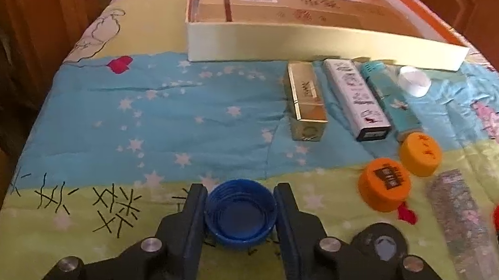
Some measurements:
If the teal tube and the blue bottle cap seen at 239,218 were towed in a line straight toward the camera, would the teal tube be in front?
No
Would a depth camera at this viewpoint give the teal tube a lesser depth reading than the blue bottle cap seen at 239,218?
No
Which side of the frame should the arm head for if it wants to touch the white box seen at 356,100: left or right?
Right
